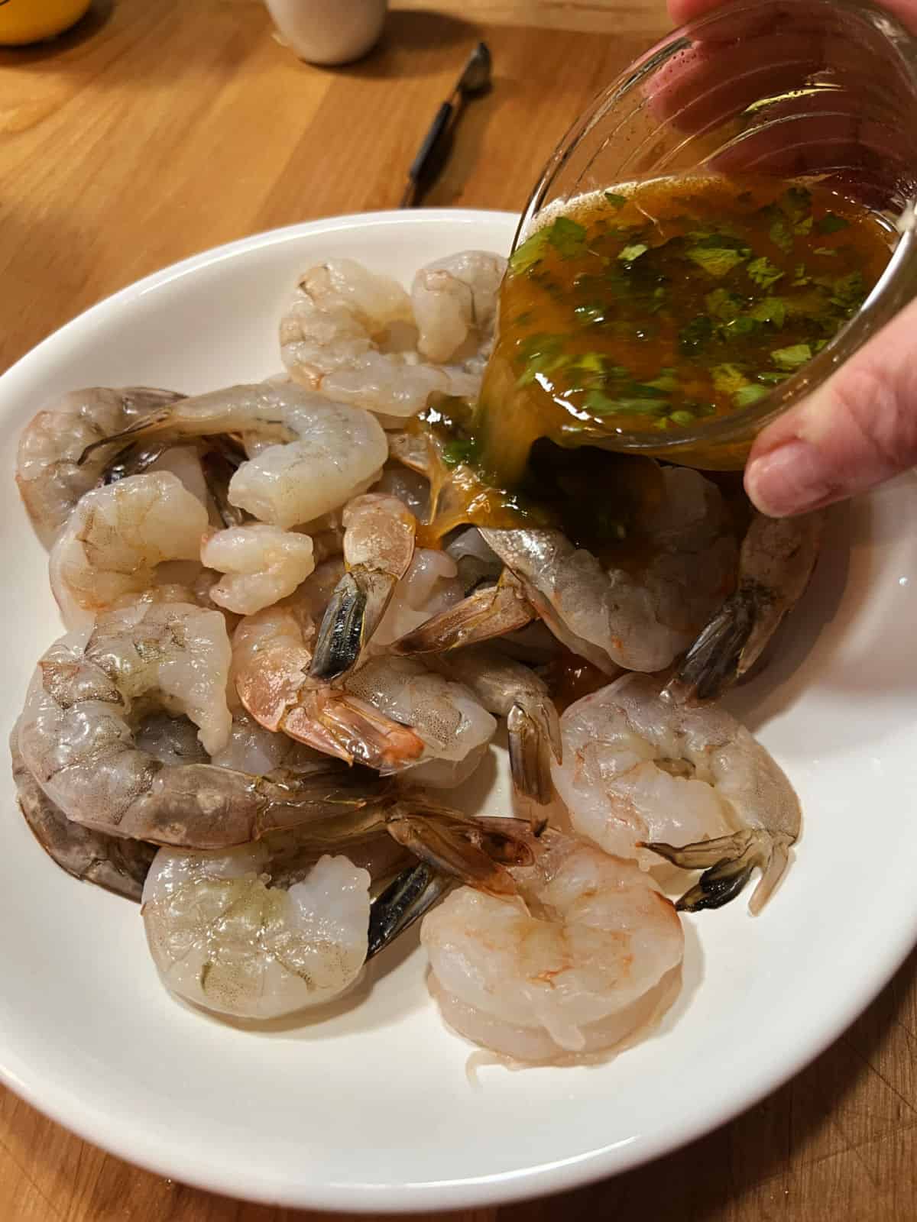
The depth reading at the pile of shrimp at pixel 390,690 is 10.7 in.
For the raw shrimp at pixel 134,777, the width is 1.8 in.
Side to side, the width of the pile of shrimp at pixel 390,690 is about 6.8 in.
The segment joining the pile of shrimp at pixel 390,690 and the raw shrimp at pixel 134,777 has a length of 2.1 in.
